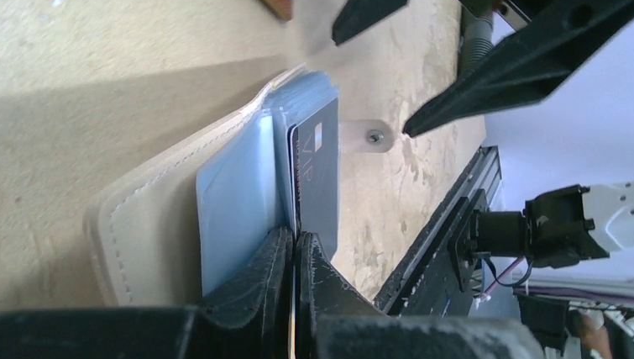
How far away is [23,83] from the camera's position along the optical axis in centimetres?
10.9

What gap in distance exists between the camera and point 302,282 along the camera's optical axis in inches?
3.56

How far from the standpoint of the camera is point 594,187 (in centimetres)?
40.6

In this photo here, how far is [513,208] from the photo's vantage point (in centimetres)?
75.9

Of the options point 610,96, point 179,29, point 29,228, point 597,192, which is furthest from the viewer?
point 610,96

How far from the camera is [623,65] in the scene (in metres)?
0.588

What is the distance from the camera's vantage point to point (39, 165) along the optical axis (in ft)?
0.364

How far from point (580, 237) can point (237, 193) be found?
43.2 cm

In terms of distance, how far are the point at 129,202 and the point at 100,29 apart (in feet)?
0.233

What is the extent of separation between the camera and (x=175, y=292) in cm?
11.8

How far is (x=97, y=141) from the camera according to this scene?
0.125 m

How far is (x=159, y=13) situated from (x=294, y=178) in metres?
0.090

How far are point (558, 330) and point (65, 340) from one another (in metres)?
0.992

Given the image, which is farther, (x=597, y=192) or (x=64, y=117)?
(x=597, y=192)

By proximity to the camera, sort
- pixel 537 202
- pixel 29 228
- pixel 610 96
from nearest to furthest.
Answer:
pixel 29 228 < pixel 537 202 < pixel 610 96

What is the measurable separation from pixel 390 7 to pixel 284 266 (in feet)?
0.549

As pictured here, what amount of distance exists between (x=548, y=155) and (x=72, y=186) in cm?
78.0

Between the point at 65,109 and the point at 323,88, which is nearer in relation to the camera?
the point at 65,109

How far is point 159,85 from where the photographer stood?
0.479ft

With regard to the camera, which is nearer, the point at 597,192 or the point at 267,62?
the point at 267,62

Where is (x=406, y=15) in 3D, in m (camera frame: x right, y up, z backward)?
(0.094, 0.174, -0.383)

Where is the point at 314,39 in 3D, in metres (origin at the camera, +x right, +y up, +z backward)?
(-0.002, 0.092, -0.239)

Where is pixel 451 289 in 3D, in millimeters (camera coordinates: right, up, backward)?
(161, -132, -433)
